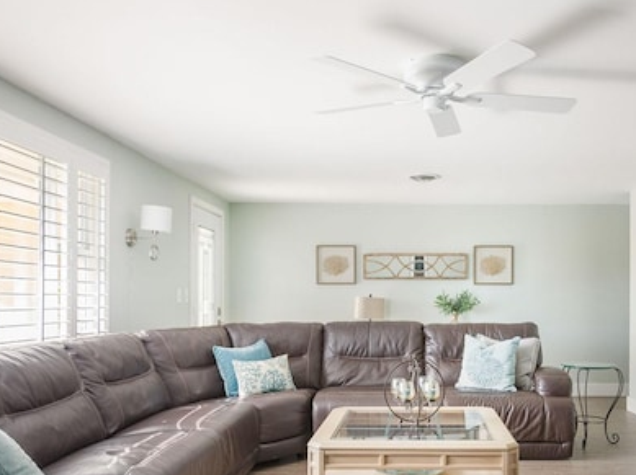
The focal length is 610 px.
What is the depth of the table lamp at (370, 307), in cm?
643.4
